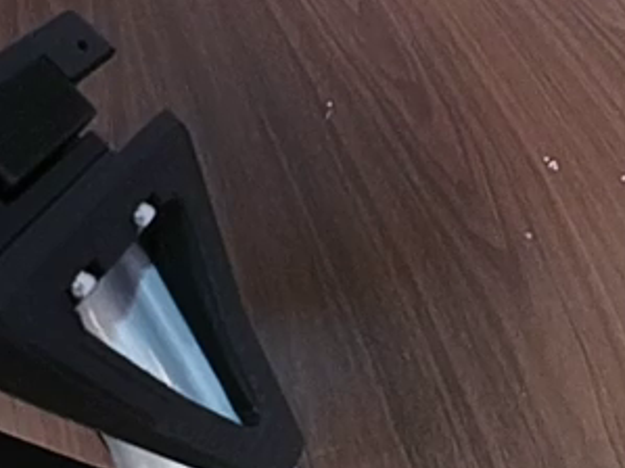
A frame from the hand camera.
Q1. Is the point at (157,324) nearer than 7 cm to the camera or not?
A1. nope

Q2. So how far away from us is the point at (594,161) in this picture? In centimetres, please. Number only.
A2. 42.1

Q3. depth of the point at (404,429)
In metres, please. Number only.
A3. 0.330

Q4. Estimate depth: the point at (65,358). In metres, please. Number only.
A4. 0.110

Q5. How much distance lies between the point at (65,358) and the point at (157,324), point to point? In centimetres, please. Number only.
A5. 3.4

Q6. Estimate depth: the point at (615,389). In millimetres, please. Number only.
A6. 343

